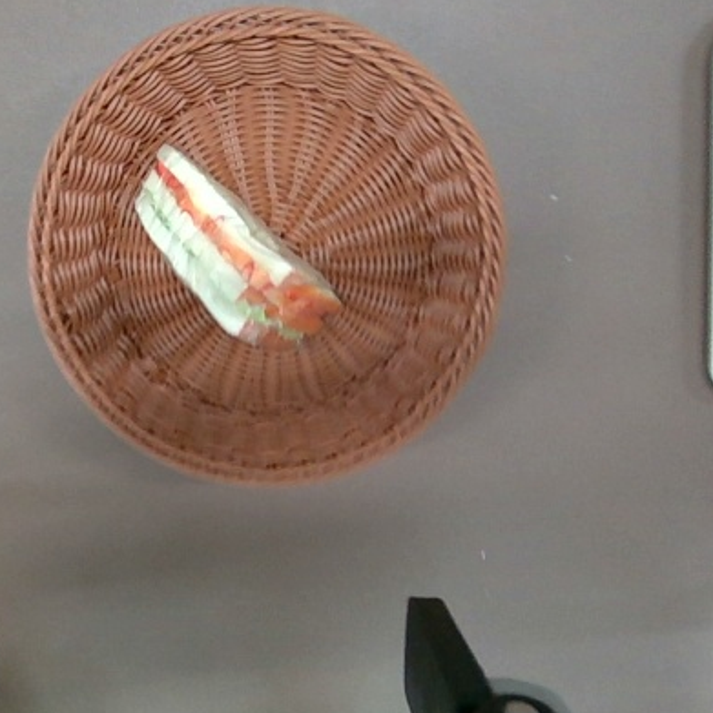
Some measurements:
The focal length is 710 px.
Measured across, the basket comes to 288 mm.
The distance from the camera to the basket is 452 mm.
